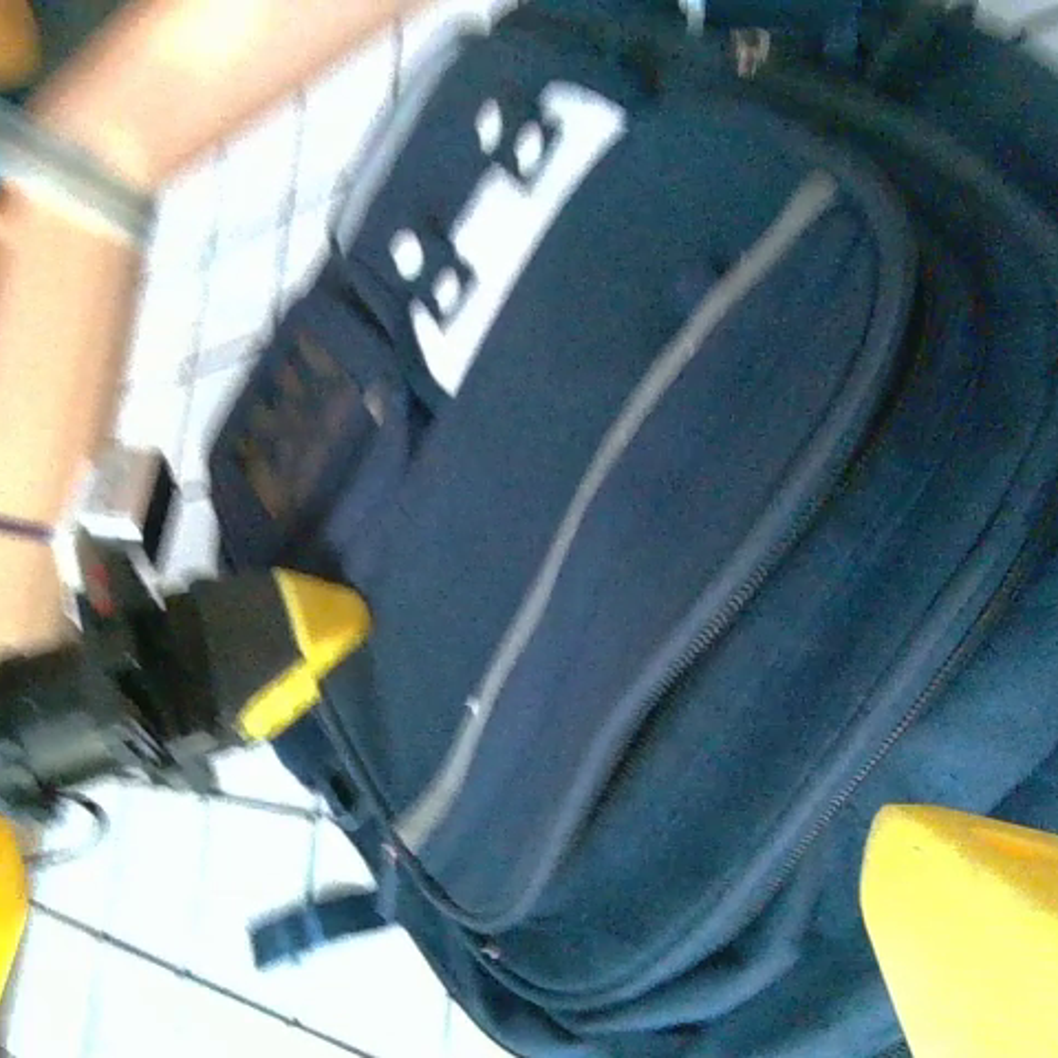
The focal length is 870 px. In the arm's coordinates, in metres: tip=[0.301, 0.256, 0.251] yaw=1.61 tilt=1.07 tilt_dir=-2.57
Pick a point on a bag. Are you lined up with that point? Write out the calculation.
Bag: at (556, 331)
Spot straight below the gripper: (988, 872)
Error right in the image ≈ -0.061 m
Error up in the image ≈ 0.164 m
Image right, in the arm's axes = (cos(yaw), sin(yaw)) = (cos(1.61), sin(1.61)) = (-0.039, 0.999)
Image up, in the arm's axes = (-sin(yaw), cos(yaw)) = (-0.999, -0.039)
Move = error right × image right + error up × image up = -0.061 × (-0.039, 0.999) + 0.164 × (-0.999, -0.039) = (-0.161, -0.067) m
New position = tip + move = (0.301, 0.256) + (-0.161, -0.067) = (0.140, 0.189) m
Length of the move = √((-0.161)² + (-0.067)²) = 0.174 m
Lined up (within 0.02 m)? 0.174 ≥ 0.02, so no
